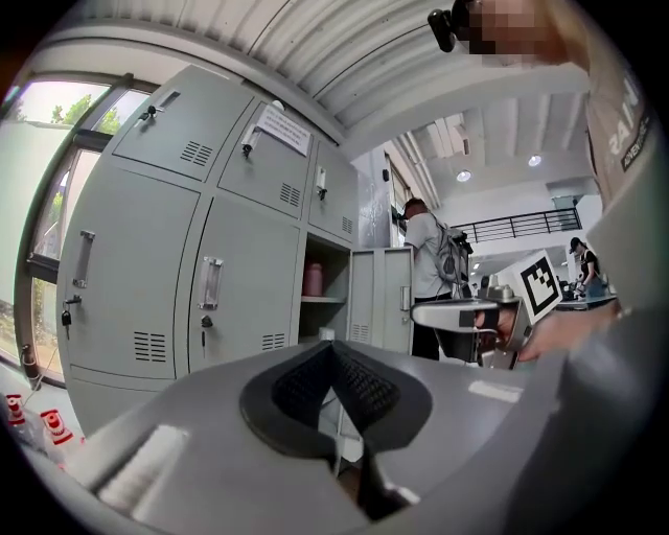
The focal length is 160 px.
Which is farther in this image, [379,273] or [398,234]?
[398,234]

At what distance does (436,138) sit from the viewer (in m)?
3.404

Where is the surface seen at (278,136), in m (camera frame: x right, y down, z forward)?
(-0.189, -0.458, 0.445)

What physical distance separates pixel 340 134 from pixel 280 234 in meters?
1.621

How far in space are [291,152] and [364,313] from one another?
0.679m

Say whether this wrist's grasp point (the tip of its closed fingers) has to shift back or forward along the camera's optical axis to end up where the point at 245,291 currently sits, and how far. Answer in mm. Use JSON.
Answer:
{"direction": "forward", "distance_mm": 235}

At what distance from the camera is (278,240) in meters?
0.428

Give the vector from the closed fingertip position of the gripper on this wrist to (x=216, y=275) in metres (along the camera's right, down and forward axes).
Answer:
(-0.260, -0.034, 0.189)

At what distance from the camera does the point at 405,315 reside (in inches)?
21.56

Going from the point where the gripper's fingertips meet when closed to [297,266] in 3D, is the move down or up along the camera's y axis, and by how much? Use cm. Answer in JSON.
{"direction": "up", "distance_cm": 5.2}

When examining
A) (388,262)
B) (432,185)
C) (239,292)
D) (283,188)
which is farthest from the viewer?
(432,185)

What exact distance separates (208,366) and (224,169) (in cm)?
47.3

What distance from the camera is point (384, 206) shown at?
1.110 metres

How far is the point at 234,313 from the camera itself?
31.9cm

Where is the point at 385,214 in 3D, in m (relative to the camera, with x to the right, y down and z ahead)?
(0.389, -0.384, 1.104)

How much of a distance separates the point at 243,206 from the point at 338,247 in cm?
38.6

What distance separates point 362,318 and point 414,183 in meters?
6.017

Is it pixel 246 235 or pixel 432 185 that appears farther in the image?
pixel 432 185

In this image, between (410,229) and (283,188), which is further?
(410,229)

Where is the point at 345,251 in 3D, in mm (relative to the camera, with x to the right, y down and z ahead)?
(57, -68, 693)

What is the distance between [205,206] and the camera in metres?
0.292

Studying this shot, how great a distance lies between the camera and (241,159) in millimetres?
358

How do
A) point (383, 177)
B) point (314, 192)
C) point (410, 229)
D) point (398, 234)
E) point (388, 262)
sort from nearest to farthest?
point (314, 192), point (388, 262), point (410, 229), point (383, 177), point (398, 234)

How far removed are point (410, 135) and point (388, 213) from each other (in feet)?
13.803

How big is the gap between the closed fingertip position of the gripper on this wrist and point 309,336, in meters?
0.693

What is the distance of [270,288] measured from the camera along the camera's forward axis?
39.6 centimetres

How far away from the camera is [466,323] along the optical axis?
142mm
